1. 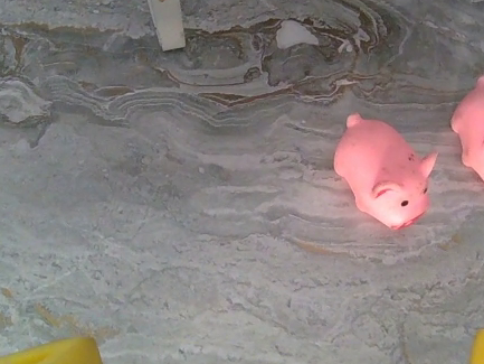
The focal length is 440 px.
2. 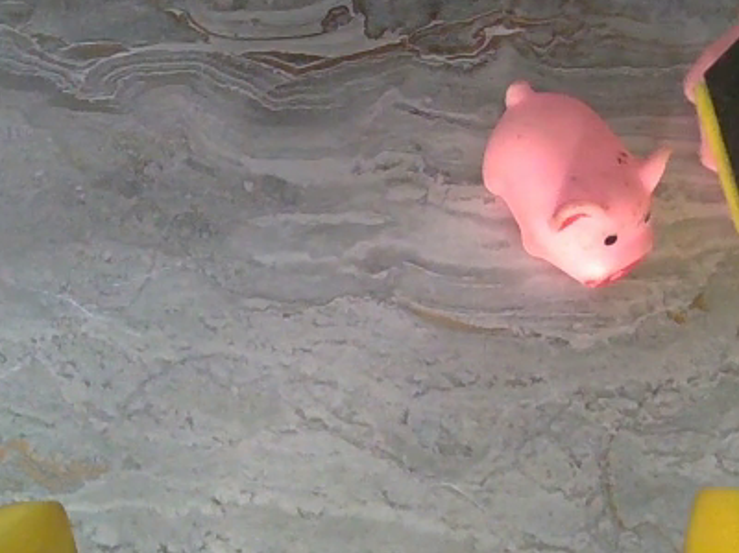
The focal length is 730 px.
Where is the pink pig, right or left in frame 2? Right.
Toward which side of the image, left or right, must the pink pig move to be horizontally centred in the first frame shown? Left.
